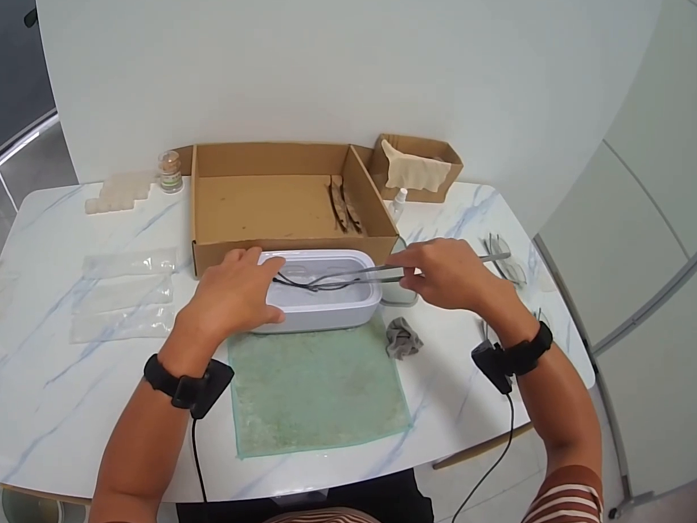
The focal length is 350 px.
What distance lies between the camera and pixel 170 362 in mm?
293

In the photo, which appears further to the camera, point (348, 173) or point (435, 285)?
point (348, 173)

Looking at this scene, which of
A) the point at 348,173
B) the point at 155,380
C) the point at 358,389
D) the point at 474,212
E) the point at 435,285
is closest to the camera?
the point at 155,380

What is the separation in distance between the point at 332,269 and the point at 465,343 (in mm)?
272

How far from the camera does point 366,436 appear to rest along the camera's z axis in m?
0.43

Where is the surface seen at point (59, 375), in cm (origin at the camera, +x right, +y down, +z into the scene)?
(-40.6, 16.7, 35.2)

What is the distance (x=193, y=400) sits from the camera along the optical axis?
0.31 meters

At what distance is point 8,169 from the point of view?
141.8 centimetres

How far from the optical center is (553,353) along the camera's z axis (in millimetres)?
339

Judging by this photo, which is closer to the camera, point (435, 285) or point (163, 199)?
point (435, 285)

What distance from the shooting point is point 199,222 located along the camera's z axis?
591 millimetres

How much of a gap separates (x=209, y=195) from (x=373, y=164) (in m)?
0.36

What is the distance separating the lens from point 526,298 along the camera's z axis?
678mm

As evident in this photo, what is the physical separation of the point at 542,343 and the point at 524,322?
33mm

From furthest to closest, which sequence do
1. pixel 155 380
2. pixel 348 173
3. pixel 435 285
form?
pixel 348 173 > pixel 435 285 > pixel 155 380

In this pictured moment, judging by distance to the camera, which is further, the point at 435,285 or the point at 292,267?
the point at 292,267

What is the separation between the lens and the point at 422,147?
0.76 metres

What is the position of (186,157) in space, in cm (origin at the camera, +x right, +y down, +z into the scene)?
(-30.4, -20.3, 59.7)

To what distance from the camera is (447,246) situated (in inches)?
15.86

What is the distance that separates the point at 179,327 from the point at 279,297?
19.3 cm

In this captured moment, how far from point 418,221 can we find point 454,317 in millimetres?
238

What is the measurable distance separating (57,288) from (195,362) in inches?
13.64

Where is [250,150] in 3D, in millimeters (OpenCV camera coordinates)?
(-200, -236, 686)
